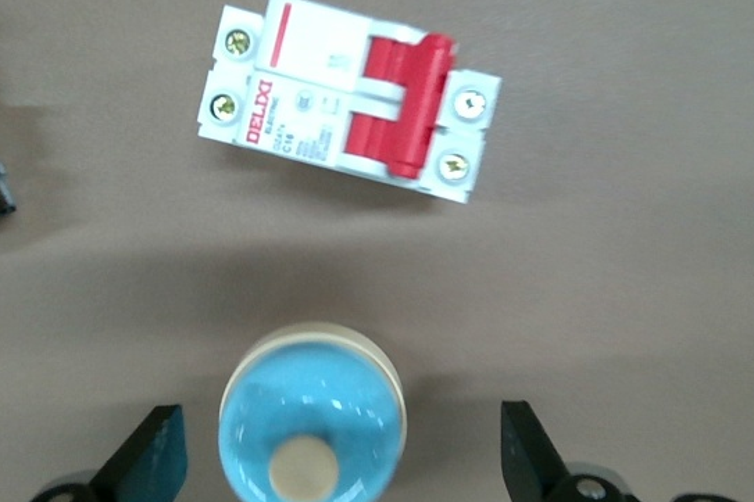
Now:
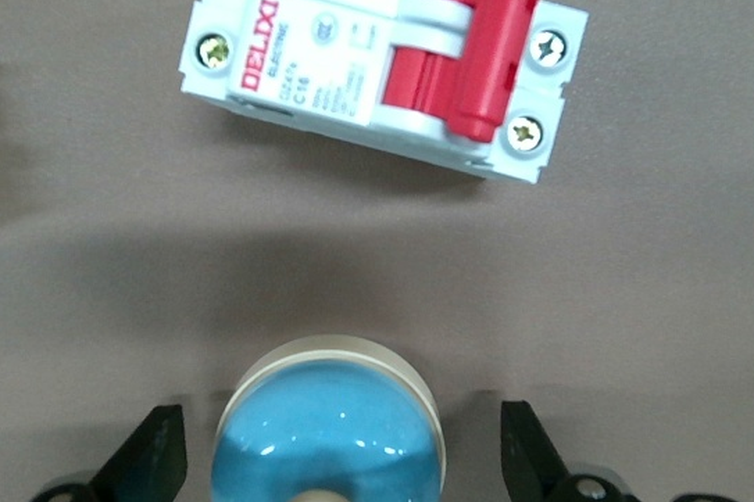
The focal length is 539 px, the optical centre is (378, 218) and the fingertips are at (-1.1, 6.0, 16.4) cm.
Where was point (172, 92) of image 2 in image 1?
[186, 128]
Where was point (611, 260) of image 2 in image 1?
[539, 260]
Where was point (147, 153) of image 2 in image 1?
[165, 177]
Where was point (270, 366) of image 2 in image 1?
[264, 348]
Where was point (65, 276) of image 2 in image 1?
[98, 277]
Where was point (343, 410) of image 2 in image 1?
[323, 379]
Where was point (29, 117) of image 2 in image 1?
[70, 149]
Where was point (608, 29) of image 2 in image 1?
[531, 78]
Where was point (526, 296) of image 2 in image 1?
[472, 289]
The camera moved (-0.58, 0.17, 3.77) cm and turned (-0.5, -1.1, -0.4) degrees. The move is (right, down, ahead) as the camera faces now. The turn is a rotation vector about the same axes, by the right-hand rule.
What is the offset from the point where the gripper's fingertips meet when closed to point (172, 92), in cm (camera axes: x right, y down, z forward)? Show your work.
In image 1: (186, 128)
Lens distortion: small
With the camera's turn undone = (186, 128) rotated by (0.5, 1.1, 0.4) degrees = (198, 122)
Disparity in y = 122 - 92 = 30 px
Pixels from centre = 122 - 218 = -96 px
Depth = (focal length * move down - pixels from centre * move ahead) / disparity = (539 * 0.17 - (-96) * 3.77) / 30 = (91.63 - (-361.92)) / 30 = 453.55 / 30 = 15.1 cm
Right of the camera = (x - centre x) * depth / focal length = (172 - 378) * 15.1 / 539 = -5.8 cm
Down from the camera = (y - centre y) * depth / focal length = (92 - 218) * 15.1 / 539 = -3.5 cm
Offset = (right, down, depth) - fingertips = (-5.8, -3.5, 15.1) - (-1.1, 6.0, 16.4) = (-4.7, -9.5, -1.3) cm
Would the fingertips close on that exact spot? no
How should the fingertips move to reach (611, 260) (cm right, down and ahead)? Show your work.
In image 1: (539, 260)
Lens distortion: small
With the camera's turn undone = (539, 260) rotated by (0.5, 1.1, 0.4) degrees = (550, 257)
Disparity in x = 550 - 611 = -61 px
Pixels from centre = 550 - 378 = 172 px
Depth = (focal length * move right - pixels from centre * move ahead) / disparity = (539 * (-0.58) - 172 * 3.77) / (-61) = (-312.62 - 648.44) / (-61) = -961.06 / (-61) = 15.8 cm
Right of the camera = (x - centre x) * depth / focal length = (611 - 378) * 15.8 / 539 = 6.8 cm
Down from the camera = (y - centre y) * depth / focal length = (260 - 218) * 15.8 / 539 = 1.2 cm
Offset = (right, down, depth) - fingertips = (6.8, 1.2, 15.8) - (-1.1, 6.0, 16.4) = (7.9, -4.8, -0.6) cm
Would the fingertips close on that exact spot? no
